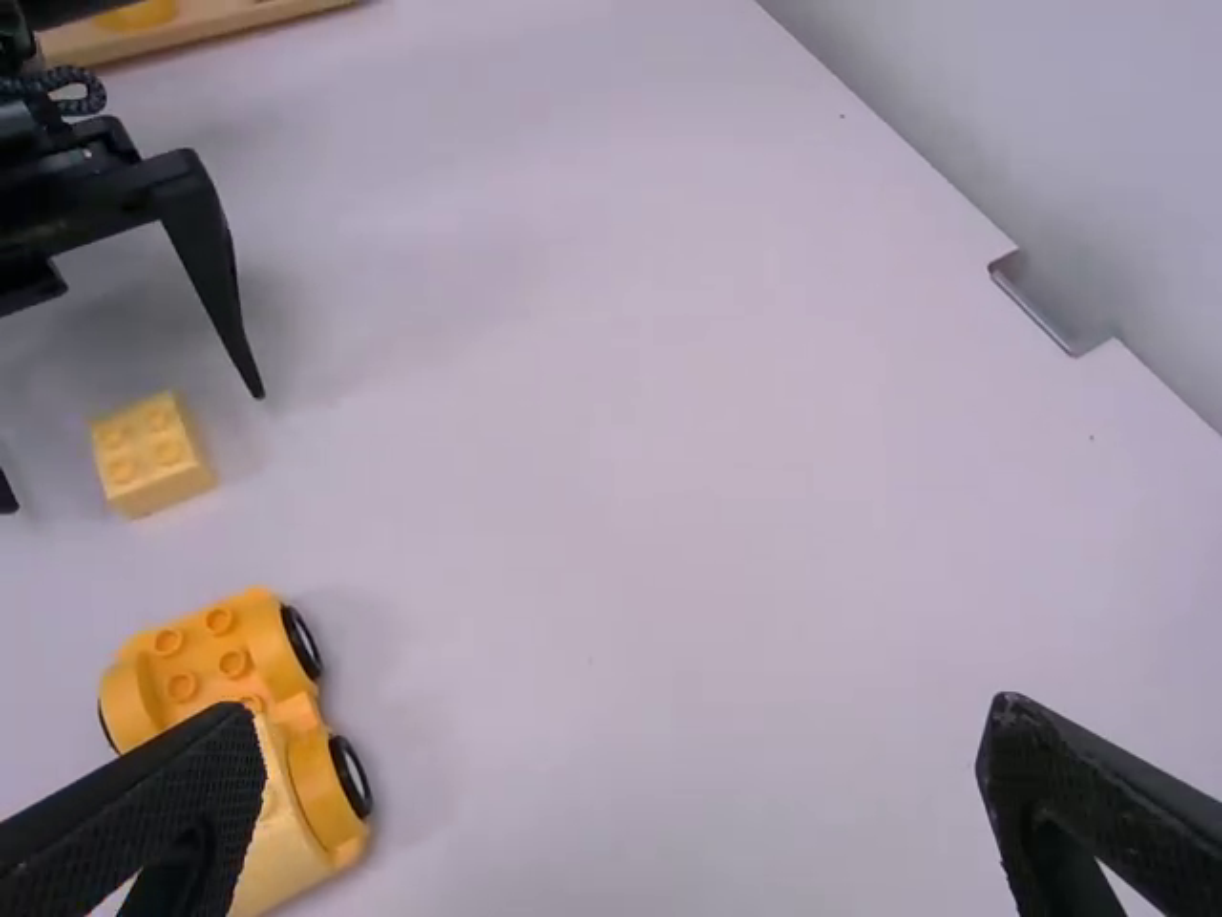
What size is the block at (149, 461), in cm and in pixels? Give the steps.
Real size ≈ 4.0 cm
Endpoints: (128, 409), (167, 504)
Size in pixels = √((167 - 128)² + (504 - 409)²) = 103 px
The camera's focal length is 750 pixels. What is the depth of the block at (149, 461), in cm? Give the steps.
Depth = focal length × real size / size in pixels = 750 × 4.0 / 103 = 29.1 cm
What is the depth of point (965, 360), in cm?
35.5
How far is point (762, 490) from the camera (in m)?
0.31
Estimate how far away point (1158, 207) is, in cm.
35.2
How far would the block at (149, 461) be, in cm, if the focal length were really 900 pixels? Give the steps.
Depth = focal length × real size / size in pixels = 900 × 4.0 / 103 = 35.0 cm
